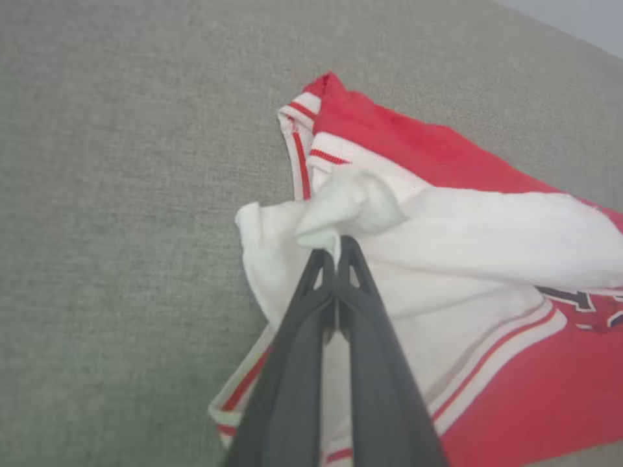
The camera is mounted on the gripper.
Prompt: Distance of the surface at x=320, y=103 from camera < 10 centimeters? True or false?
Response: false

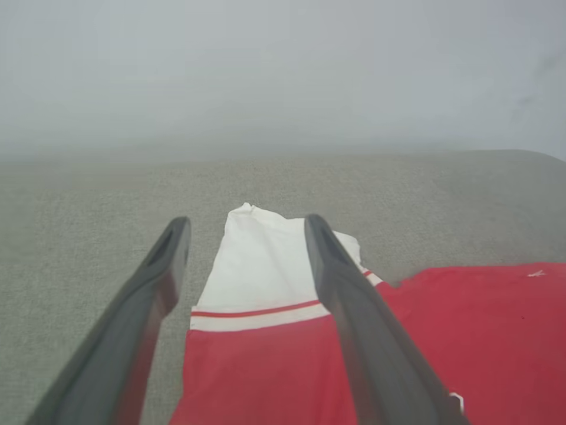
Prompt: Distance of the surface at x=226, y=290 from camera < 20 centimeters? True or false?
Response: false

